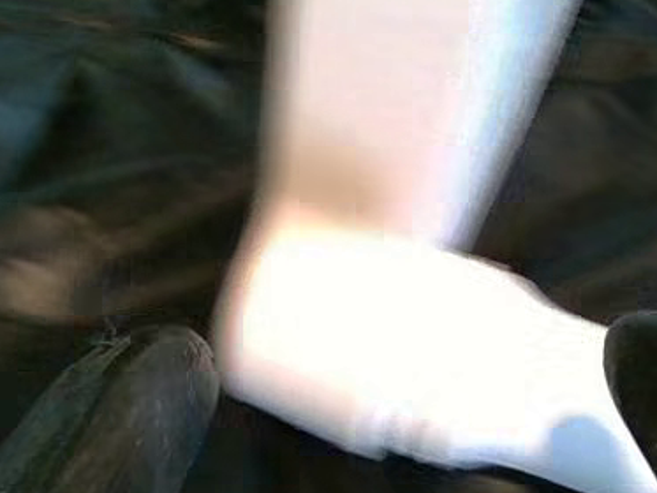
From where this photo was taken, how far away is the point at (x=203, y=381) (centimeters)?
9.8 cm
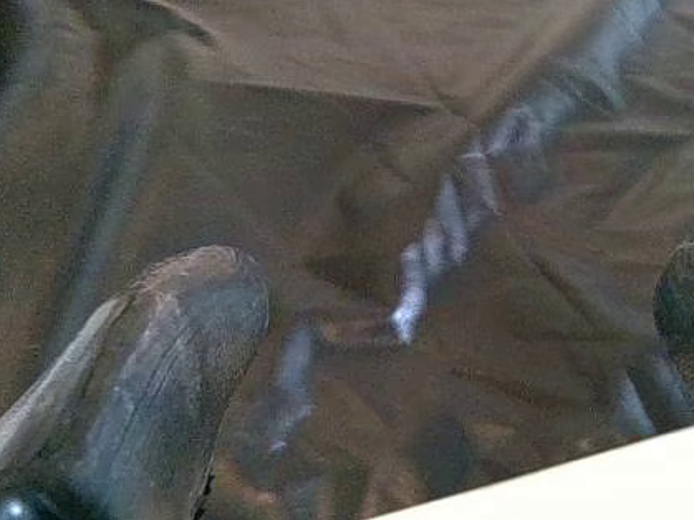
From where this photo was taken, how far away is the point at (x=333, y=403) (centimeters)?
19.6 cm
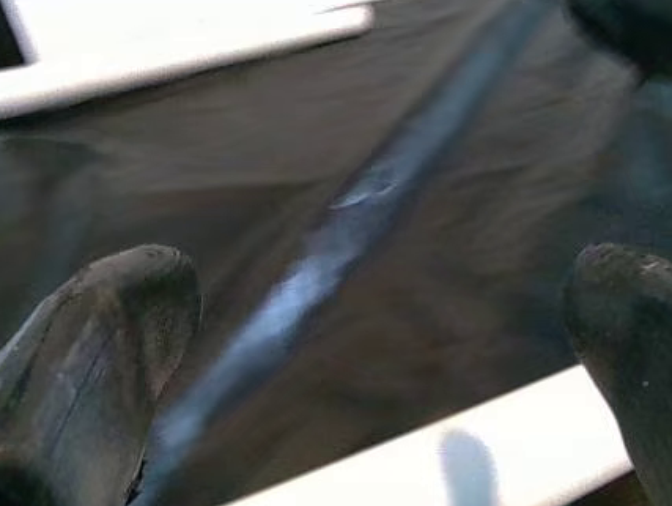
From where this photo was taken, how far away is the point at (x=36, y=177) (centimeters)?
41.3 cm
